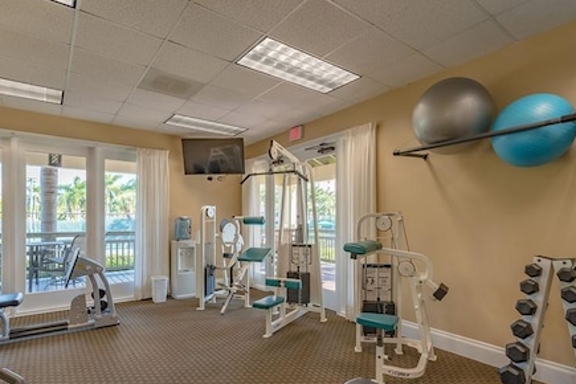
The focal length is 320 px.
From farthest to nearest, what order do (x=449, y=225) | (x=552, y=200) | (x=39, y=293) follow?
(x=39, y=293) → (x=449, y=225) → (x=552, y=200)

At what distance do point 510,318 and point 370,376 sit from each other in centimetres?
135

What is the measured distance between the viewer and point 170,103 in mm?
4489

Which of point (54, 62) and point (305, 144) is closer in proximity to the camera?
point (54, 62)

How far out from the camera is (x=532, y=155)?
2354 millimetres

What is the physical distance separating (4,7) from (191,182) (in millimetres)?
3849

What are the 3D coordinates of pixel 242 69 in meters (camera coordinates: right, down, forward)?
(-0.44, -1.23, 3.48)

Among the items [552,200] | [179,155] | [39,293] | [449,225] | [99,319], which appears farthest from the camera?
[179,155]

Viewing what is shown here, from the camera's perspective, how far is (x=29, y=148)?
4999 millimetres

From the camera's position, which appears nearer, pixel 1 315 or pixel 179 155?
pixel 1 315

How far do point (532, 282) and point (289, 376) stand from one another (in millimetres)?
2066

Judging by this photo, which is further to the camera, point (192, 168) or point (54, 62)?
point (192, 168)

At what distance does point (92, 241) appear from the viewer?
5.27 m

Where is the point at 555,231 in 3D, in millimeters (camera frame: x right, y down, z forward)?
(2162, 322, 2473)

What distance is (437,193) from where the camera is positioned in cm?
333

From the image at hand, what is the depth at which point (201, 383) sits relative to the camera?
2.61m

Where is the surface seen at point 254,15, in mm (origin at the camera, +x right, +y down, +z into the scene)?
(-233, -1302, 2567)

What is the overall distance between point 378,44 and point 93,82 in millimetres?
3095

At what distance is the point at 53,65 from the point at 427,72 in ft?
12.3

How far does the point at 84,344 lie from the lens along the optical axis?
11.6 feet

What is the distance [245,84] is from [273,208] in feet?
8.88

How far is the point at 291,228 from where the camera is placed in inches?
197

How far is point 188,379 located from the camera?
2690 mm
